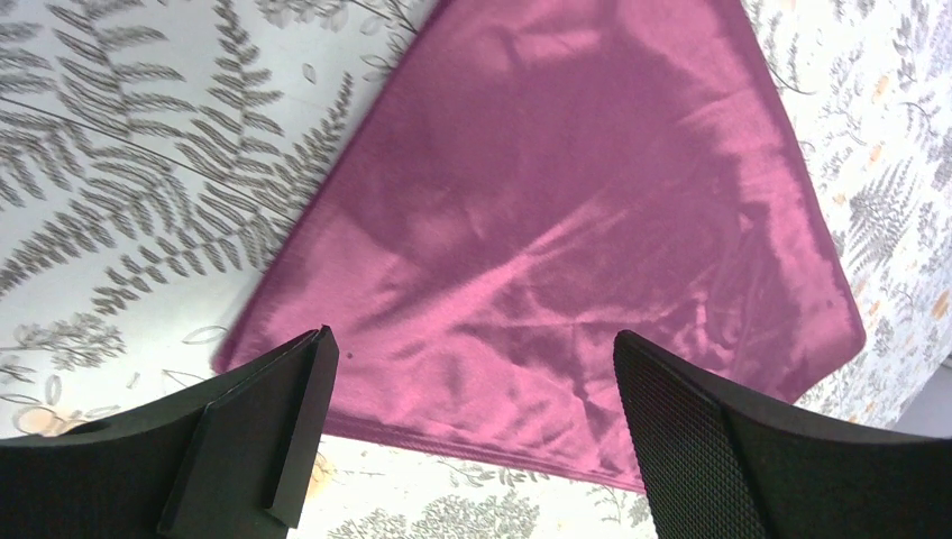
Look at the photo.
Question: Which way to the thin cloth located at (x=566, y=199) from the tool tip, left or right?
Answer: right

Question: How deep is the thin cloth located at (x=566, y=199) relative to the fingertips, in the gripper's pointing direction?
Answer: 80 millimeters

